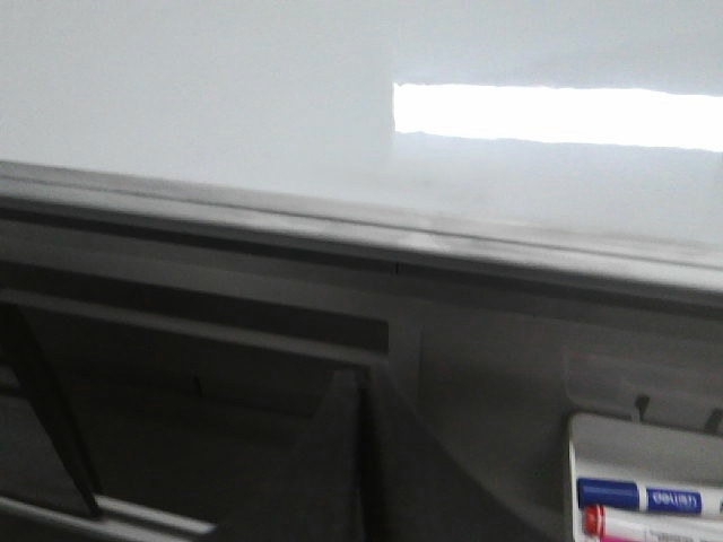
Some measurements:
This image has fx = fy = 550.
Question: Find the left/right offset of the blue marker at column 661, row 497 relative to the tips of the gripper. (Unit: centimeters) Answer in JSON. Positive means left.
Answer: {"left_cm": -16.7}

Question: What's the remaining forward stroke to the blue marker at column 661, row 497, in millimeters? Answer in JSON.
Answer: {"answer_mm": 144}

